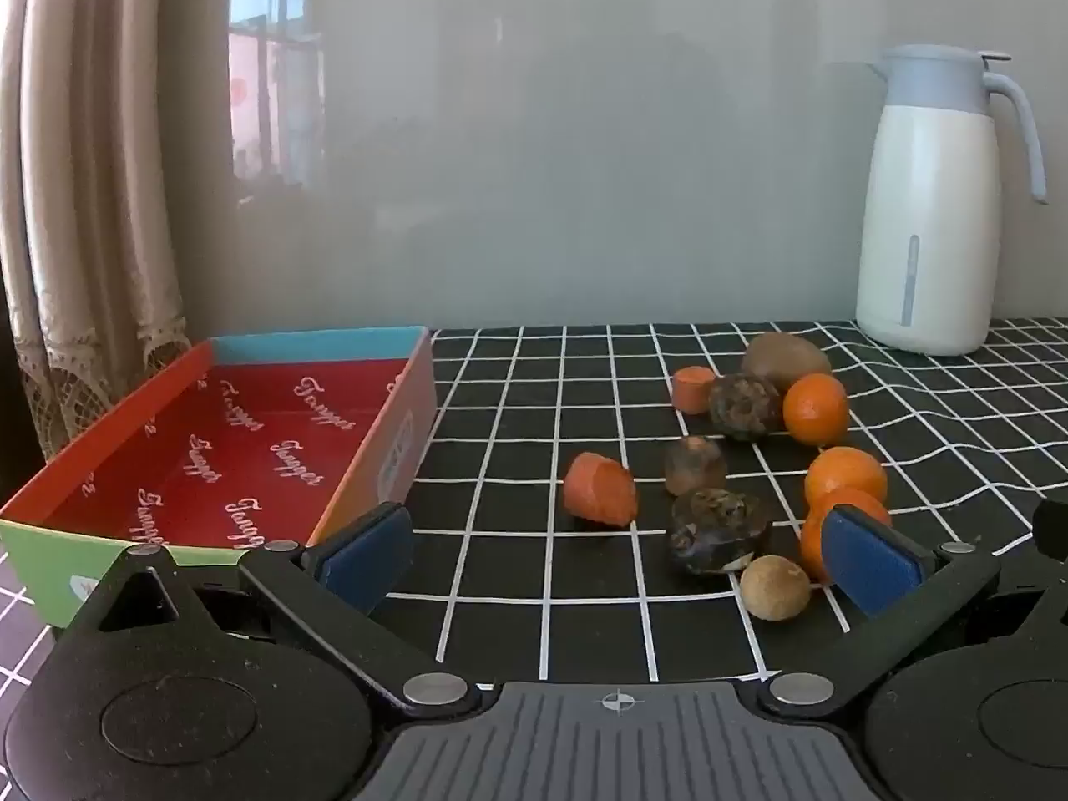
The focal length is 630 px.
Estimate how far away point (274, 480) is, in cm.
30.6
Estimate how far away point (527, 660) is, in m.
0.207
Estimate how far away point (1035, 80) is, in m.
0.529
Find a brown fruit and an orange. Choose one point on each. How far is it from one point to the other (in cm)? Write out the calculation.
Brown fruit: pixel (695, 465), depth ≈ 30.3 cm
Orange: pixel (817, 401), depth ≈ 34.3 cm
Offset across the image ≈ 8.0 cm
Depth offset = 34.3 - 30.3 = 4.0 cm
Total distance = sqrt(offset across the image^2 + depth offset^2) = sqrt(8.0^2 + 4.0^2) = 8.9 cm
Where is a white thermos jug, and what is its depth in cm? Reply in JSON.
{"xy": [933, 201], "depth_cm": 45.2}
